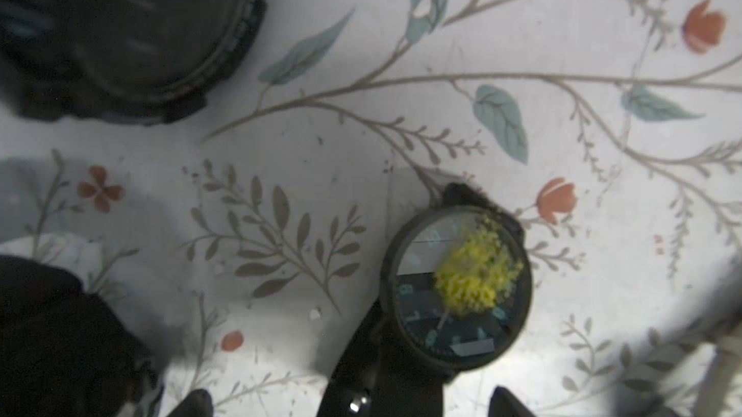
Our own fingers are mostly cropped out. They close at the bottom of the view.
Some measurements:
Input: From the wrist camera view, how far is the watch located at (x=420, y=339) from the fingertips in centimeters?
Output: 2.8
